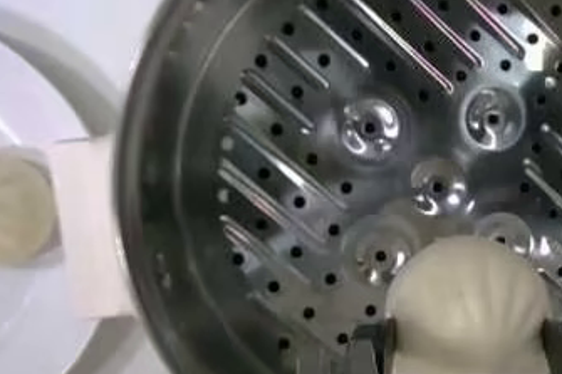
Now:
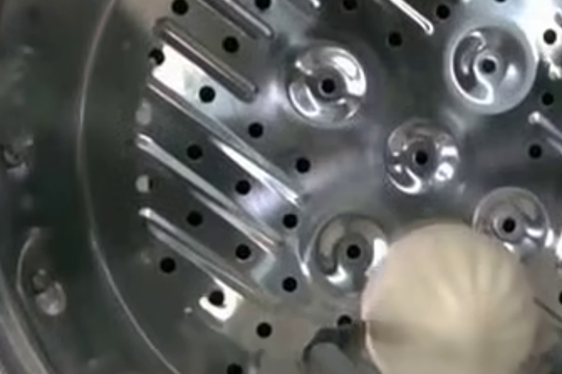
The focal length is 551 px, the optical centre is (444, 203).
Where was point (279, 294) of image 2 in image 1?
[322, 286]
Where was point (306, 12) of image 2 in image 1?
[356, 71]
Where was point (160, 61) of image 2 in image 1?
[242, 102]
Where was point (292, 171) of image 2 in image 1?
[338, 192]
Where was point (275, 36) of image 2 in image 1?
[332, 87]
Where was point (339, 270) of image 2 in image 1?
[370, 269]
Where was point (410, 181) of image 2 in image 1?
[428, 205]
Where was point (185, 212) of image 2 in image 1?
[254, 219]
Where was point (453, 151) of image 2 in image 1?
[462, 184]
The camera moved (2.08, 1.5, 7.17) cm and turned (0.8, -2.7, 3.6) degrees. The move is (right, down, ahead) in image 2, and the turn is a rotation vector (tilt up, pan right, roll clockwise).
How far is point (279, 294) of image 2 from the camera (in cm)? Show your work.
In image 1: (322, 286)
Lens distortion: small
With the camera's turn undone = (322, 286) rotated by (-0.8, 2.7, -3.6) degrees = (354, 300)
Shift in x = 354 - 279 = 75 px
Pixels from centre = 354 - 444 = -90 px
Depth = (focal length * move right - pixels from centre * move ahead) / shift = (551 * 2.08 - (-90) * 7.17) / 75 = (1146.08 - (-645.3)) / 75 = 1791.38 / 75 = 23.9 cm
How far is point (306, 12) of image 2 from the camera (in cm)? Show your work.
In image 1: (356, 71)
Lens distortion: small
With the camera's turn undone = (356, 71) rotated by (-0.8, 2.7, -3.6) degrees = (375, 85)
Shift in y = 85 - 12 = 73 px
Pixels from centre = 85 - 203 = -118 px
Depth = (focal length * move down - pixels from centre * move ahead) / shift = (551 * 1.5 - (-118) * 7.17) / 73 = (826.5 - (-846.06)) / 73 = 1672.56 / 73 = 22.9 cm
